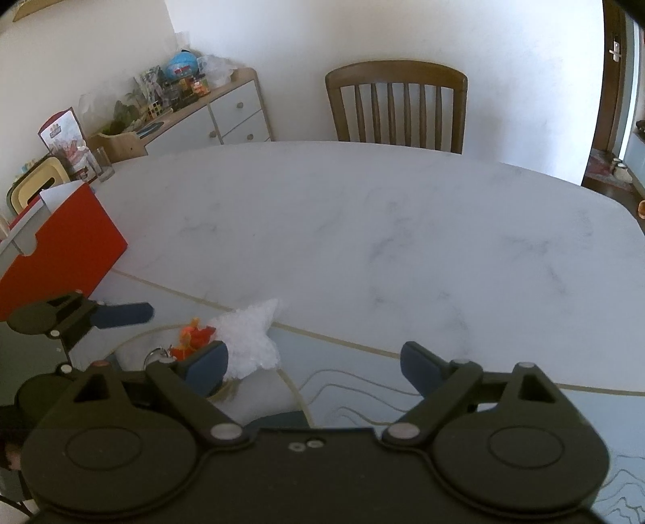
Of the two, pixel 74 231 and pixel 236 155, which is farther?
pixel 236 155

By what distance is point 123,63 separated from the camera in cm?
71.1

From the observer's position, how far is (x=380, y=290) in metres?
0.221

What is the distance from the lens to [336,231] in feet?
0.895

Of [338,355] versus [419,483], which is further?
[338,355]

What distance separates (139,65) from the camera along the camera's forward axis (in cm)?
77.2

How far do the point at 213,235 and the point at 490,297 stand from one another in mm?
273

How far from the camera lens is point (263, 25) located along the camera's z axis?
777 millimetres

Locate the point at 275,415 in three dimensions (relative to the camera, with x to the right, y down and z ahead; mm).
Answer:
(-26, 87, 172)

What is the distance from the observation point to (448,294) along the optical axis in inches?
8.12

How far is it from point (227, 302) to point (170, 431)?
19.4 cm

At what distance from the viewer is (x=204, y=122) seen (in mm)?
789

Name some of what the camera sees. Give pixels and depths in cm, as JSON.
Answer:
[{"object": "toy", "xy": [193, 338], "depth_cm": 18.7}, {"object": "cluttered sideboard", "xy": [183, 113], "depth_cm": 73.4}, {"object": "white marble table", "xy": [363, 225], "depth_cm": 27.3}, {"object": "wooden chair", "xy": [397, 71], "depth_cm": 72.8}, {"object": "red box", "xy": [60, 258], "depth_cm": 24.3}]

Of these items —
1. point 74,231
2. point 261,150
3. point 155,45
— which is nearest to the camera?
point 74,231

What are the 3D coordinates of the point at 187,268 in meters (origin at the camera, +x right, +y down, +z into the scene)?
(-0.130, -0.007, 0.281)

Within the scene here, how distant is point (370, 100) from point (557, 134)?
0.670 meters

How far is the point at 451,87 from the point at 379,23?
0.311m

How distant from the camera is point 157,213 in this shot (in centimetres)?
37.4
